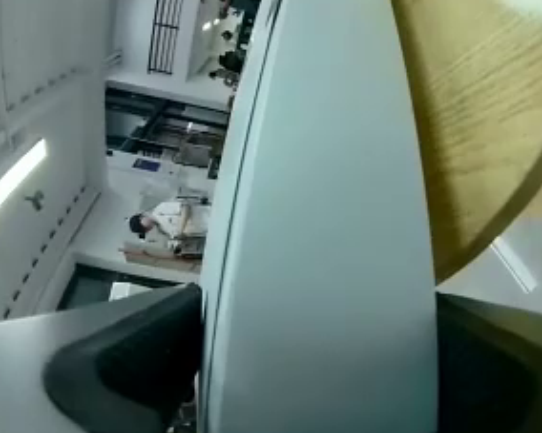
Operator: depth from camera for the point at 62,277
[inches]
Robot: I'd estimate 139.2 inches.
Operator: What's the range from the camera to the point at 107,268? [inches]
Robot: The point at 107,268 sits about 156.8 inches away.
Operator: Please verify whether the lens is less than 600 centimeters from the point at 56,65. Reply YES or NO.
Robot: YES.
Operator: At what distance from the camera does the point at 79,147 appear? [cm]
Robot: Its depth is about 387.8 centimeters.
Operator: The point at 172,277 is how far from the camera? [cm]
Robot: It's roughly 407.9 centimeters from the lens.
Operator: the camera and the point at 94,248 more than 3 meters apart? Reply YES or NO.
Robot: YES.
